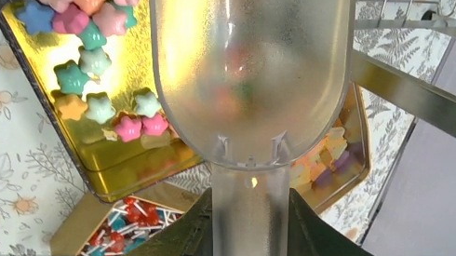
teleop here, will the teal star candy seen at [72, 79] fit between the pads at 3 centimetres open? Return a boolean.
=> true
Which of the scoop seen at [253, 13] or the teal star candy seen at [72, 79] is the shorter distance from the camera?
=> the scoop
